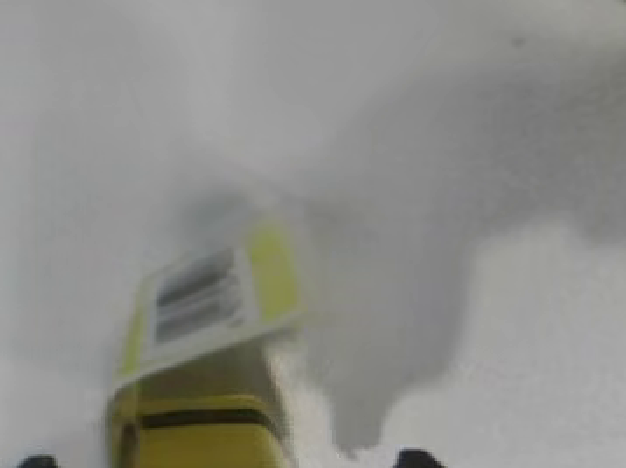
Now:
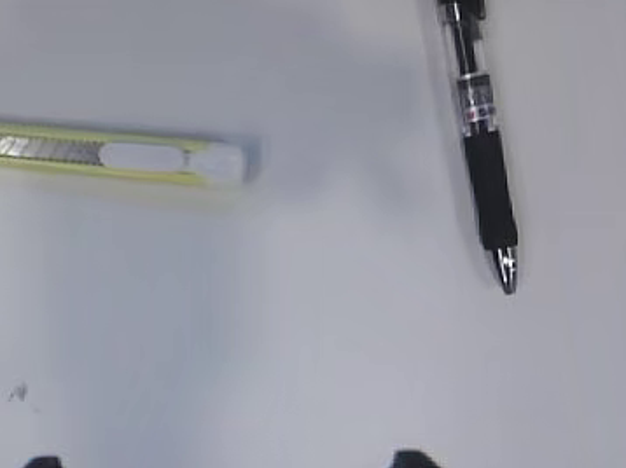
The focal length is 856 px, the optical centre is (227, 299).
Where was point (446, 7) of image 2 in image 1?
out of view
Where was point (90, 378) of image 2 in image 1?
out of view
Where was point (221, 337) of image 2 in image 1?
out of view
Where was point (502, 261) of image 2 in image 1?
out of view
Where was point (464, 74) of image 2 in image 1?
out of view
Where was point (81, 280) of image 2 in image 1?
out of view
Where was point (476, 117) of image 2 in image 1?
out of view
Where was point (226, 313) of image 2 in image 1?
out of view
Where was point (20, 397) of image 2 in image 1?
out of view
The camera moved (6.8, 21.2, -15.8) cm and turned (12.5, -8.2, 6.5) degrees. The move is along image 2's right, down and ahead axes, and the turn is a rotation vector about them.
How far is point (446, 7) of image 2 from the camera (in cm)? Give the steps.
Match in image 1: out of view, so can't triangulate
Estimated depth ≈ 27.6 cm
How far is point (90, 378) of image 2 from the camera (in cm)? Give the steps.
Match in image 1: out of view, so can't triangulate
Estimated depth ≈ 30.8 cm
